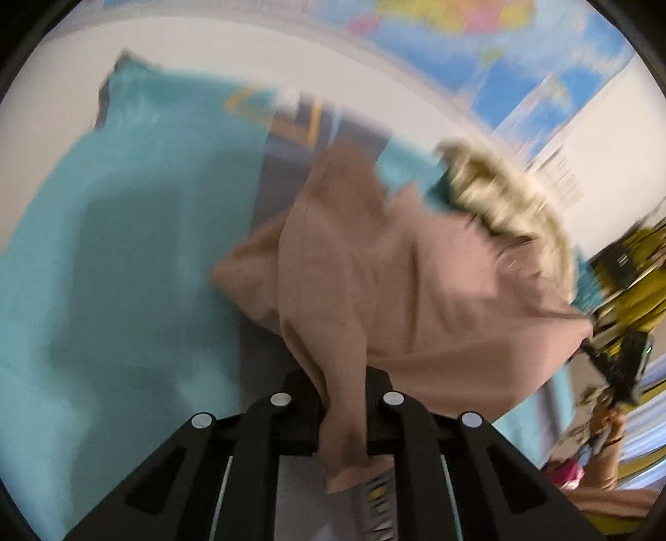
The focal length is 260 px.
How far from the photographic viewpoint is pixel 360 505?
12.4 centimetres

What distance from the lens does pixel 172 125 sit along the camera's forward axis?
21.2 cm

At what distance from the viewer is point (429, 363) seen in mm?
147

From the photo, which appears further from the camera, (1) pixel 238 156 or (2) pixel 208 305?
(1) pixel 238 156

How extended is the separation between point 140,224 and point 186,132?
15.0 centimetres

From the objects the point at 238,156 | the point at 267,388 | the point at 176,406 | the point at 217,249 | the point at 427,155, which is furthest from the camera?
the point at 427,155

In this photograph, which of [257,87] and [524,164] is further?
[524,164]

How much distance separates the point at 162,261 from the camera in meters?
0.144

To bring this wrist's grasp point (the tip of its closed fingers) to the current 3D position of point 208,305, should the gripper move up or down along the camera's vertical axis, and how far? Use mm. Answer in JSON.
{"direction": "up", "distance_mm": 23}

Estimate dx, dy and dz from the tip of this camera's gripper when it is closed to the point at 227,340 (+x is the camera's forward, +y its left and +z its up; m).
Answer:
(0.014, 0.065, 0.002)

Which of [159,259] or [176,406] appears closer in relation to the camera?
[176,406]

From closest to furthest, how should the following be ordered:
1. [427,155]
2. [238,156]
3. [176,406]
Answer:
[176,406], [238,156], [427,155]

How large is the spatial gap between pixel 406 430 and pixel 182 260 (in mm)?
165

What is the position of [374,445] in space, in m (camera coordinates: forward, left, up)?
(0.064, -0.012, -0.046)

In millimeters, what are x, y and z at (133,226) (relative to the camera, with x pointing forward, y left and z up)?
(142, 149, 45)

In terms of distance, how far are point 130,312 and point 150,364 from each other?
0.115ft

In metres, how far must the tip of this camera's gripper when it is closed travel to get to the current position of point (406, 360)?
0.048

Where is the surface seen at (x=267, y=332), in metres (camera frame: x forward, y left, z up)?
(0.159, 0.043, -0.029)

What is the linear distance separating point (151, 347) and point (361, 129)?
1.214ft

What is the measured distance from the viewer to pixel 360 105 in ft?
0.995

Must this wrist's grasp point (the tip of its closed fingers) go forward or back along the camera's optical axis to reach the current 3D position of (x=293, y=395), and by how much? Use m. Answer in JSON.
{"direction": "back", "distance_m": 0.048}

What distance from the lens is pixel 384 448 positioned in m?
0.065

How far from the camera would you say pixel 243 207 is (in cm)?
19.9

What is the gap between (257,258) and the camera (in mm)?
141

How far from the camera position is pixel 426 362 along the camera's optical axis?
0.147 meters

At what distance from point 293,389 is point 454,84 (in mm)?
434

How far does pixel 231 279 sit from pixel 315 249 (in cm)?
5.1
